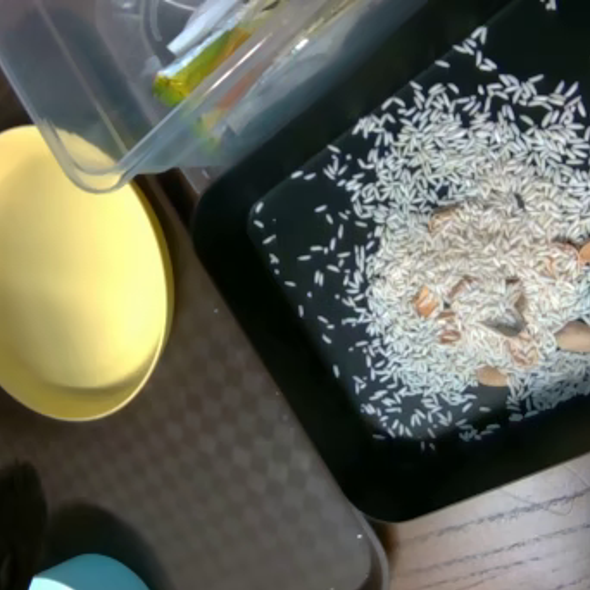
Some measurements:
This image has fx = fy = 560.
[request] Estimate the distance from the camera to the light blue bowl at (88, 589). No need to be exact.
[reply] 36 cm.
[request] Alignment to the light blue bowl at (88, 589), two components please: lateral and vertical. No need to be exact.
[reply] Correction is 15 cm to the left and 25 cm down.
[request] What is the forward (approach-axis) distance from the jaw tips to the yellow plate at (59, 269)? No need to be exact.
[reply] Approximately 27 cm.
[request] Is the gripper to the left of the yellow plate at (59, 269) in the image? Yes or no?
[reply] No
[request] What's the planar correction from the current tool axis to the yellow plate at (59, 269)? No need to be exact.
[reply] Aligning the claw with the yellow plate at (59, 269) in the gripper frame takes 17 cm to the left and 6 cm down.
